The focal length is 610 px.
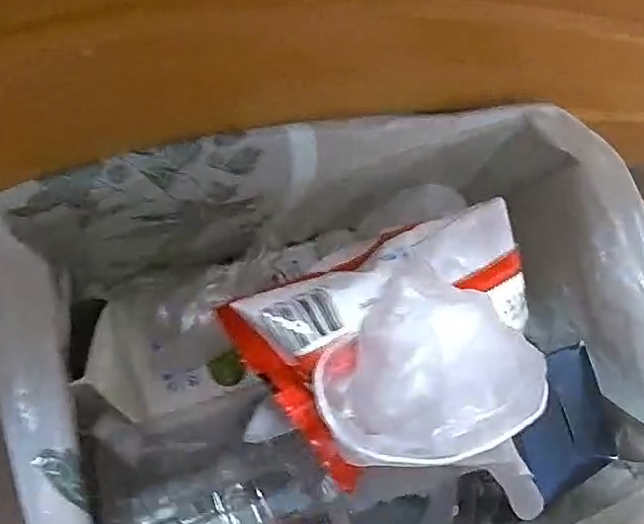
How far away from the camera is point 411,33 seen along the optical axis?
0.560ft

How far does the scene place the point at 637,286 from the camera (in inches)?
9.77

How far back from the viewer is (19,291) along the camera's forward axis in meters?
0.16

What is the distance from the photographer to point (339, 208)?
259 millimetres

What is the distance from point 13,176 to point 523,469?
0.651 ft

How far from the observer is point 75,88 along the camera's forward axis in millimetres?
139

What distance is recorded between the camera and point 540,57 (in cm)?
20.9

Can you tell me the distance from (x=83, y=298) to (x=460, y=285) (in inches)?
6.06

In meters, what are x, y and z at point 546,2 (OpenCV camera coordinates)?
(0.068, -0.084, 0.169)

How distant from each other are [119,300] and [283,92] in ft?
0.41

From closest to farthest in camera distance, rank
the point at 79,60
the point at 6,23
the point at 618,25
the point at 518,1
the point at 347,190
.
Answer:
the point at 6,23, the point at 79,60, the point at 518,1, the point at 618,25, the point at 347,190

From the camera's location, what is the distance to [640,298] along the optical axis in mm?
247

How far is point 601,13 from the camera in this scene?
18.1 cm

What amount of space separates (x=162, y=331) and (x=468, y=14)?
176 mm

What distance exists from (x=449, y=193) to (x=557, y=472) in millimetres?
134

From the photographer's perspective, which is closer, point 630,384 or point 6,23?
point 6,23

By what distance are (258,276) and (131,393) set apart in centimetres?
7.6

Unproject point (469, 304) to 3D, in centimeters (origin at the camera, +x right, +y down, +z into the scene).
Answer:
(4.4, 1.1, 18.1)

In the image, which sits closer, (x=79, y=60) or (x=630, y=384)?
(x=79, y=60)

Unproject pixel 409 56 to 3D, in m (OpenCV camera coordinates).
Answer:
(0.028, -0.066, 0.185)

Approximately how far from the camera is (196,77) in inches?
6.21

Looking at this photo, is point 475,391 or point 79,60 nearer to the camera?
point 79,60

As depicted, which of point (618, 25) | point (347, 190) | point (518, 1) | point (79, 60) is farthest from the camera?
point (347, 190)
